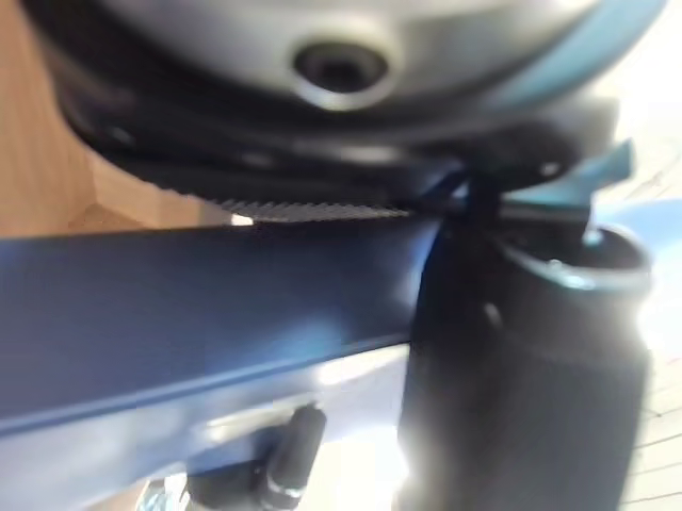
> What depth would a depth sensor at the camera report for pixel (441, 31) in centimeters? Roughly is fine.
3 cm
> Pixel (380, 281) and pixel (476, 117): which one is nearer to the camera?
Pixel (476, 117)
> Less than 3.1 cm from the camera: is that where pixel (165, 238) is? (yes/no)
No
